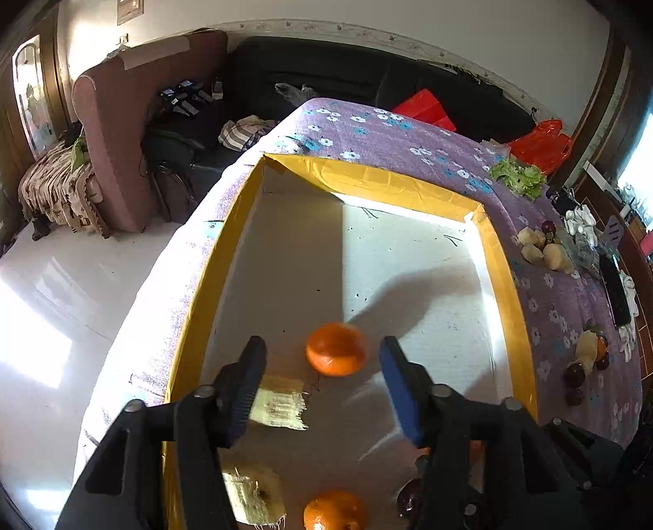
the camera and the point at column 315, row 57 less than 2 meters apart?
Yes.
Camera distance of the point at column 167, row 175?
It's roughly 0.922 meters from the lens.
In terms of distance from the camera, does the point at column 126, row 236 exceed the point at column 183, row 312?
Yes.
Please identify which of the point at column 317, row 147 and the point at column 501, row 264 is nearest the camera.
The point at column 501, row 264 sits closer.
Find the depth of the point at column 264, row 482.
0.082 meters from the camera.
